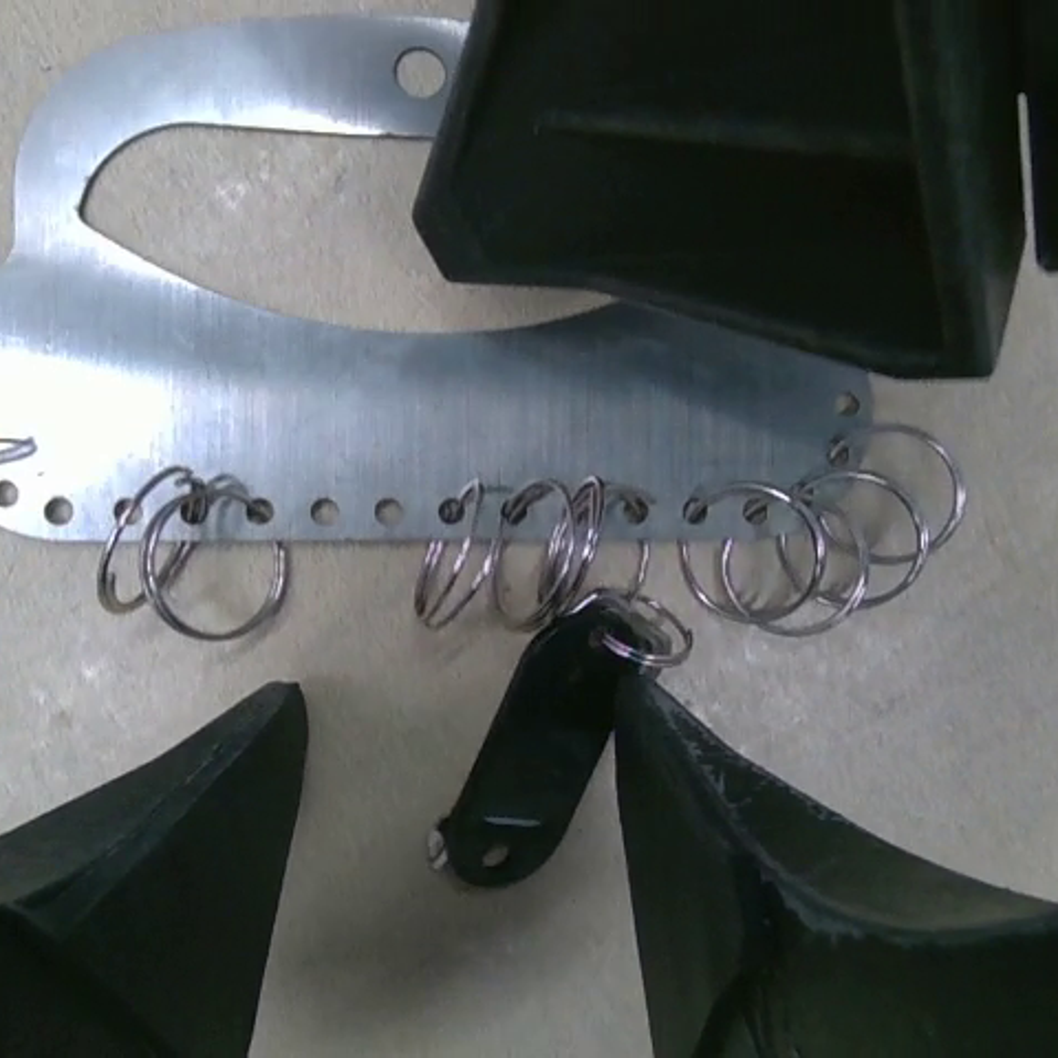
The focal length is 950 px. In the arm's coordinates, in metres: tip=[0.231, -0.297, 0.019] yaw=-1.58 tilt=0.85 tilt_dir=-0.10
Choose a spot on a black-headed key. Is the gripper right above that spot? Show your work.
Black-headed key: at (543, 739)
Where the gripper would land: (458, 692)
Gap right in the image ≈ 0.013 m
Gap up in the image ≈ -0.007 m
Image right, in the arm's axes = (cos(yaw), sin(yaw)) = (cos(-1.58), sin(-1.58)) = (-0.009, -1.000)
Image up, in the arm's axes = (-sin(yaw), cos(yaw)) = (1.000, -0.009)
Move = gap right · image right + gap up · image up = 0.013 · (-0.009, -1.000) + (-0.007) · (1.000, -0.009) = (-0.007, -0.013) m
Target = tip + move = (0.231, -0.297) + (-0.007, -0.013) = (0.224, -0.310) m
Length of the move = √((-0.007)² + (-0.013)²) = 0.015 m
Lined up (within 0.02 m)? 0.015 < 0.02, so yes
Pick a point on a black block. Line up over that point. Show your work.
Black block: at (730, 177)
Where the gripper would land: (458, 692)
Gap right in the image ≈ 0.025 m
Gap up in the image ≈ 0.063 m
Image right, in the arm's axes = (cos(yaw), sin(yaw)) = (cos(-1.58), sin(-1.58)) = (-0.009, -1.000)
Image up, in the arm's axes = (-sin(yaw), cos(yaw)) = (1.000, -0.009)
Move = gap right · image right + gap up · image up = 0.025 · (-0.009, -1.000) + 0.063 · (1.000, -0.009) = (0.063, -0.026) m
Target = tip + move = (0.231, -0.297) + (0.063, -0.026) = (0.294, -0.323) m
Length of the move = √(0.063² + (-0.026)²) = 0.068 m
Lined up before moving (within 0.02 m)? 0.068 ≥ 0.02, so no
